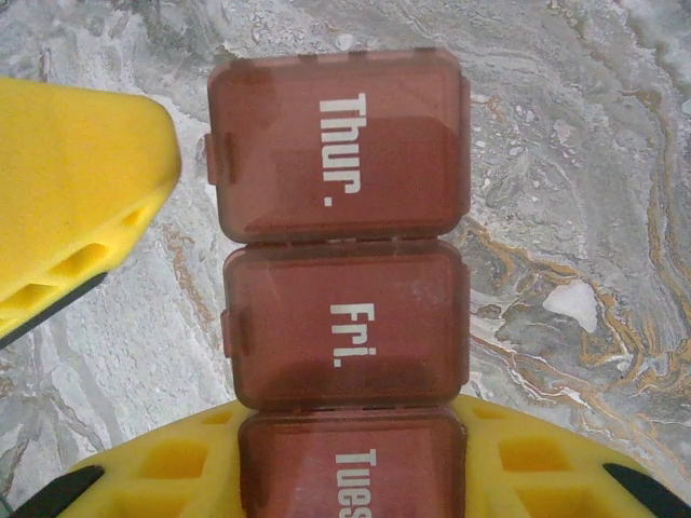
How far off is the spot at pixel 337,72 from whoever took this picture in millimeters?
Roughly 62 millimeters.
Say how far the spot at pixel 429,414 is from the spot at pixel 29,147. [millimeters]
Around 81 millimeters.
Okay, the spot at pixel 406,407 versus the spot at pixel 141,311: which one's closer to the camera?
The spot at pixel 406,407 sits closer.
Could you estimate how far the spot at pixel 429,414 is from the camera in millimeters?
Approximately 70 millimeters.
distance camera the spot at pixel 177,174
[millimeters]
Roughly 81 millimeters from the viewpoint.
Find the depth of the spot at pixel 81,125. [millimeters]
About 74 millimeters.
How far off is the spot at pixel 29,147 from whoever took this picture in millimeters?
71 millimeters, roughly.
